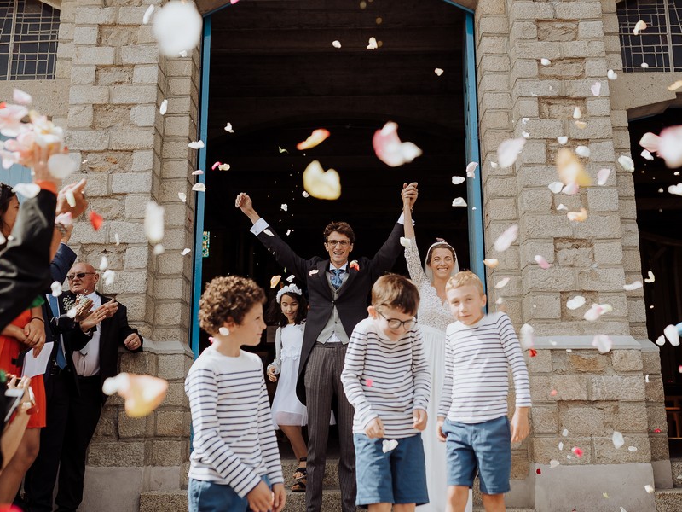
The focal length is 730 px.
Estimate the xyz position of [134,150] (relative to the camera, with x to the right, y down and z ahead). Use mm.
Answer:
(-1625, -828, 5764)

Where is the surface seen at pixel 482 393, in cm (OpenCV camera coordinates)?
(73, 71, 373)

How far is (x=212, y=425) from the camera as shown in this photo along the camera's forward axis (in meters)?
2.75

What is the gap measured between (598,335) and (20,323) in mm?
3785

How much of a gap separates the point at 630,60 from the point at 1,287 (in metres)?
5.73

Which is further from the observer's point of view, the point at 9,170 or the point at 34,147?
the point at 9,170

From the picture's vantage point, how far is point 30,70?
21.1 feet

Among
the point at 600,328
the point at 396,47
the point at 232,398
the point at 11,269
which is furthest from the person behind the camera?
the point at 396,47

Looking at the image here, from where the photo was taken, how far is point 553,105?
5752mm

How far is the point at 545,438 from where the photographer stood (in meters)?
5.07

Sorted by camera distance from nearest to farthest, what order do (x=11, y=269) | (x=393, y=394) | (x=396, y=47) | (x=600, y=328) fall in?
(x=11, y=269)
(x=393, y=394)
(x=600, y=328)
(x=396, y=47)

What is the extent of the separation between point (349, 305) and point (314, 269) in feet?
1.18

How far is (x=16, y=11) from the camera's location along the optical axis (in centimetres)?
656

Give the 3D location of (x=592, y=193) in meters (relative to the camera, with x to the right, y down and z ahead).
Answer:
(1.91, -0.48, 5.52)

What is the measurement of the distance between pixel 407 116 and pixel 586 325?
6.19 m

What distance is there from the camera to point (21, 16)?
6.56 meters

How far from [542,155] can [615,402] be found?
1.91m

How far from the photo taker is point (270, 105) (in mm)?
10835

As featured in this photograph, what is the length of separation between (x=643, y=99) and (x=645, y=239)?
9.33m

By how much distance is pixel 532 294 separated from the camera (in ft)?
17.5

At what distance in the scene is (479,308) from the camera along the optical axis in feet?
12.8

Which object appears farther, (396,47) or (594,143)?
(396,47)

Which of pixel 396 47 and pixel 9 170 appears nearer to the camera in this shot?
pixel 9 170
